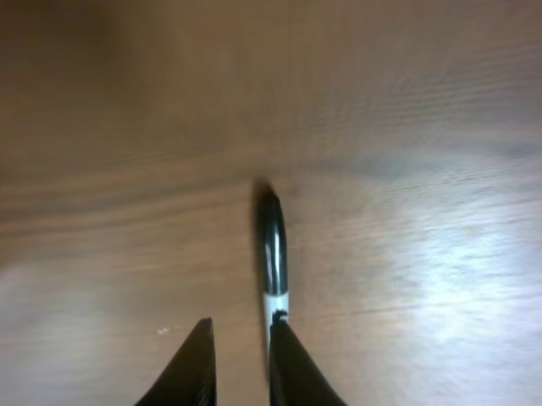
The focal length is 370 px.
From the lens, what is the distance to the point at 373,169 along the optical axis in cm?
16.7

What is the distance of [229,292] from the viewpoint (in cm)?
19.8

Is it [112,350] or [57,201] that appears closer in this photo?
[57,201]

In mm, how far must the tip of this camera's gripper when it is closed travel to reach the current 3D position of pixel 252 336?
123

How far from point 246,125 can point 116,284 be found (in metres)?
0.116

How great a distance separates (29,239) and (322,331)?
0.551 ft

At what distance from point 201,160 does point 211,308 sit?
86mm

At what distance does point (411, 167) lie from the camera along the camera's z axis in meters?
0.166

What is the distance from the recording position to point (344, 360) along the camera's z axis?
0.214 metres

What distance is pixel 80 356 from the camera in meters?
0.223

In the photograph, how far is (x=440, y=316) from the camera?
19.9cm

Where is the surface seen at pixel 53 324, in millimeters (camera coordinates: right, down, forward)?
(-132, 74, 213)

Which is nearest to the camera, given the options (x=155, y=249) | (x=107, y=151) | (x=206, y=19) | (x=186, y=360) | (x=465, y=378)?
(x=186, y=360)

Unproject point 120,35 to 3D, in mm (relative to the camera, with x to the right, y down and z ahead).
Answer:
(-62, -70, 147)

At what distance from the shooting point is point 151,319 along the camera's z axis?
20.8 centimetres

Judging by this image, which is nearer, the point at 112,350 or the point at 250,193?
the point at 250,193

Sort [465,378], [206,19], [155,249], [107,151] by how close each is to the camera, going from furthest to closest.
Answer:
[465,378] > [155,249] > [107,151] > [206,19]

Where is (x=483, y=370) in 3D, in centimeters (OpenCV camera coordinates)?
(11.9, 9.4, 21.3)

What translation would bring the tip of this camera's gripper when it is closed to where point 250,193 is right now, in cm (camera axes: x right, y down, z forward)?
(-0.3, -3.9, 7.9)

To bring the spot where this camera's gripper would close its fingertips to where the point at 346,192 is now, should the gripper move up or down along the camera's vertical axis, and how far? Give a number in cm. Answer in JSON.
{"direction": "up", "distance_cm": 3.9}

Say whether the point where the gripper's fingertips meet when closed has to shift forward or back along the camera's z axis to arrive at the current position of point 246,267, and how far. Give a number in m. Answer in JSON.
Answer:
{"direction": "forward", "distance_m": 0.096}

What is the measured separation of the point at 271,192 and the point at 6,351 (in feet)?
0.676

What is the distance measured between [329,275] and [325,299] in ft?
0.050

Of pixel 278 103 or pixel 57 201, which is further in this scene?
pixel 57 201

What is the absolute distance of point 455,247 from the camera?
182mm

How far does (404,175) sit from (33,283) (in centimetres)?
20.8

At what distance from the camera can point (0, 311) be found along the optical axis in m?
0.210
